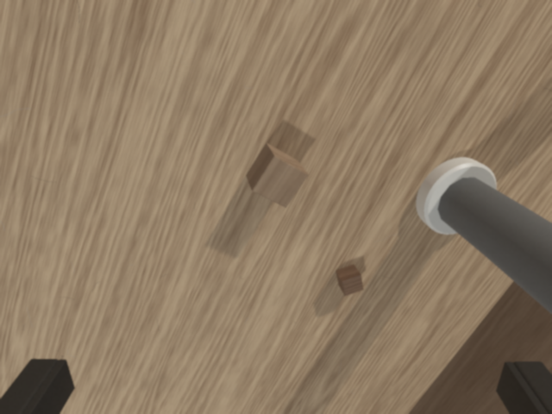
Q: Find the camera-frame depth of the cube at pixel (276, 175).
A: Depth: 35.2 cm.
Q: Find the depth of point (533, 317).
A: Depth: 61.7 cm.
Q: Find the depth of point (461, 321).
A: Depth: 56.6 cm.
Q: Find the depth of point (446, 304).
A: Depth: 54.2 cm.
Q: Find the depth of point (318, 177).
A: Depth: 40.7 cm.
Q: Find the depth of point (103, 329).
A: Depth: 43.5 cm.
